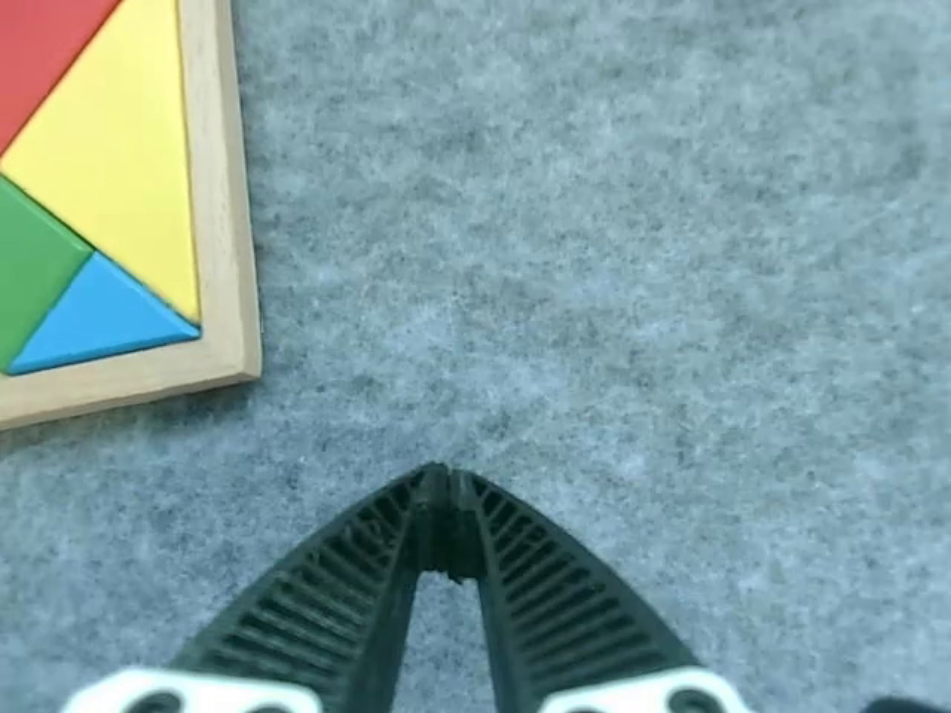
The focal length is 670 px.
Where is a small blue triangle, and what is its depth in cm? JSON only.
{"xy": [107, 315], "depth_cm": 14.9}
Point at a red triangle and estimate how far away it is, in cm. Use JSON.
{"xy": [45, 33], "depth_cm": 16.6}
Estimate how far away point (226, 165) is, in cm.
15.3
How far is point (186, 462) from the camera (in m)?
0.150
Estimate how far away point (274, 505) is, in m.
0.145
